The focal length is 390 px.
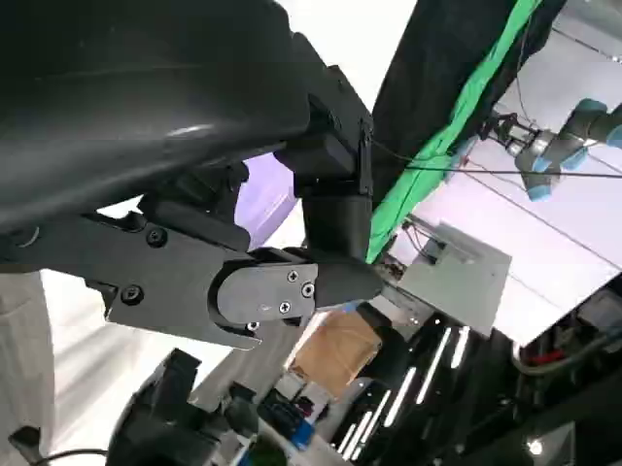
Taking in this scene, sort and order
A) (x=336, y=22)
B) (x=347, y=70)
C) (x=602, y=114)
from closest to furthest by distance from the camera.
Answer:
(x=336, y=22)
(x=347, y=70)
(x=602, y=114)

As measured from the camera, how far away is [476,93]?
89.1cm

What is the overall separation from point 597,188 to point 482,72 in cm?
146.3

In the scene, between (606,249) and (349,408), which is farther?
(349,408)

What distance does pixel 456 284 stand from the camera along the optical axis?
1.420 m

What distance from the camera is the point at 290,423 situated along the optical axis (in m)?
5.229

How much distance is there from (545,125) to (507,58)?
3.797ft

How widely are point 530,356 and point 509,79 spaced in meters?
3.812

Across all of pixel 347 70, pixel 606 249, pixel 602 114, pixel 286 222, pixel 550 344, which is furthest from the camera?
pixel 550 344

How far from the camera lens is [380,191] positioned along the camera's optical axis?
3.102 feet

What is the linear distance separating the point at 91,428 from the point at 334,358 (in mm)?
1117

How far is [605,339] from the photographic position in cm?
310.3

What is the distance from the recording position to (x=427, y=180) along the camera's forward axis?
1.149 m

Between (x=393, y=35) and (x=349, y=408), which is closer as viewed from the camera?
(x=393, y=35)

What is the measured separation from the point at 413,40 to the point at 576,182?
5.139 feet

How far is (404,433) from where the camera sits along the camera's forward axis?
5251mm

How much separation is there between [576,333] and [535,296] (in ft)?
6.383

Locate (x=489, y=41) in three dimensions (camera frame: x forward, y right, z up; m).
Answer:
(0.713, 0.326, 0.366)

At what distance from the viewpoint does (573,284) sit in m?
2.021

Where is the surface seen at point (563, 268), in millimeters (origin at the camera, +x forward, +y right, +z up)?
(2018, 1314, -181)

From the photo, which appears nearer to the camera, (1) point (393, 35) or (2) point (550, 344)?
(1) point (393, 35)

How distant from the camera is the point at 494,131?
49.44 inches

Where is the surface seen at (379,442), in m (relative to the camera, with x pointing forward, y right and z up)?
(5.340, 0.889, -2.934)
